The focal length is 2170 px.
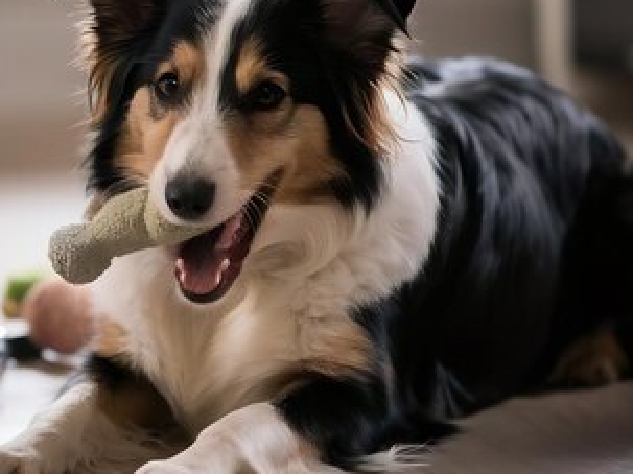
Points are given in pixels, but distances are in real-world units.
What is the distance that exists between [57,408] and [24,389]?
0.46 meters

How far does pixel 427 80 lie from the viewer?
331 cm

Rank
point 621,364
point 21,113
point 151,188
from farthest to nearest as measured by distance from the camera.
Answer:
point 21,113, point 621,364, point 151,188

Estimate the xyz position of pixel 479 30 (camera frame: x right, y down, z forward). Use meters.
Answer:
(0.46, -0.59, 6.21)

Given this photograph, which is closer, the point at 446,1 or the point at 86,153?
the point at 86,153

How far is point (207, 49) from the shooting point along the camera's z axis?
2665 mm

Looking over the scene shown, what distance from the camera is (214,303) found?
275 centimetres

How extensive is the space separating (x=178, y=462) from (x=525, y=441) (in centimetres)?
58

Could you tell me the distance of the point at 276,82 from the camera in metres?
2.68

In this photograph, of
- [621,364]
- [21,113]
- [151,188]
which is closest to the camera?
[151,188]

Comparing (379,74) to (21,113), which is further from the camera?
(21,113)

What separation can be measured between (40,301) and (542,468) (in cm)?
93

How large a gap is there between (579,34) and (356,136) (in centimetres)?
305

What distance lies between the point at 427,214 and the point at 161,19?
1.46ft

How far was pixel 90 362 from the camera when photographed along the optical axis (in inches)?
114

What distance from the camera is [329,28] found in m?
2.75

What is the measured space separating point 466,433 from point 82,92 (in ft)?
2.30

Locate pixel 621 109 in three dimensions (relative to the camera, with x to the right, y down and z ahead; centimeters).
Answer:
(78, -33, 562)

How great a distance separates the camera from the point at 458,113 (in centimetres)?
314

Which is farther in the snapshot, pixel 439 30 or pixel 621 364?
pixel 439 30

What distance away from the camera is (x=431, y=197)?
291 centimetres

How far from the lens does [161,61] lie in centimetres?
270

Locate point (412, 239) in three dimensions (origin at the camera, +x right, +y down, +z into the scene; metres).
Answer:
(0.13, 0.00, 2.87)
